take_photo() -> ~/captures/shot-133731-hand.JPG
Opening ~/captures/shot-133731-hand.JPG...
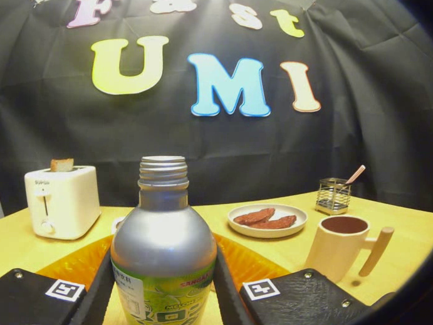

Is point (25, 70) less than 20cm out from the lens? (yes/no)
no
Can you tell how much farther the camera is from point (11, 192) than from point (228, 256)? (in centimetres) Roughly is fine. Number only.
37
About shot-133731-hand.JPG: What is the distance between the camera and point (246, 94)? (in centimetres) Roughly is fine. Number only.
74
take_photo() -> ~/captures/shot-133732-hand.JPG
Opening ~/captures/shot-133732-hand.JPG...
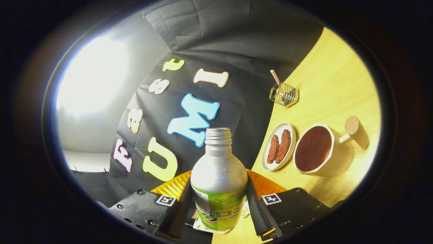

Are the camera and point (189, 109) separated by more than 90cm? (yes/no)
no
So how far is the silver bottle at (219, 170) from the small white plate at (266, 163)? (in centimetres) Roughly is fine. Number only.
28
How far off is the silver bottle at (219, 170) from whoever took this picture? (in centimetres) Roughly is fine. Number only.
10
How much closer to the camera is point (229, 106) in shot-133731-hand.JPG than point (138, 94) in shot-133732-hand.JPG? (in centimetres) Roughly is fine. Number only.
12
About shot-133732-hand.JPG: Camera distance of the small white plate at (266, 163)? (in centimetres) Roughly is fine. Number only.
31
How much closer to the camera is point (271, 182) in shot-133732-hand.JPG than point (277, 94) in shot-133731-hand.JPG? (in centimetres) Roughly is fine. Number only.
70
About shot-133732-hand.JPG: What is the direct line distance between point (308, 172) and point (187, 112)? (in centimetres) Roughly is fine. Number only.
71
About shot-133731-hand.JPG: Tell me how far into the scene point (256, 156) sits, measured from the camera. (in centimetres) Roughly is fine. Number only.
75
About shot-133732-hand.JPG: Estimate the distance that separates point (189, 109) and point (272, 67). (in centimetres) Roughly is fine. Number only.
75
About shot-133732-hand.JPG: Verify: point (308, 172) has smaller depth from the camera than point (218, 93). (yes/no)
yes
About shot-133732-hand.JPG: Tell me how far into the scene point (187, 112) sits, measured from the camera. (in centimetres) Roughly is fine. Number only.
70
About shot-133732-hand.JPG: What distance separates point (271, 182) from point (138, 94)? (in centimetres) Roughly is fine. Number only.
122
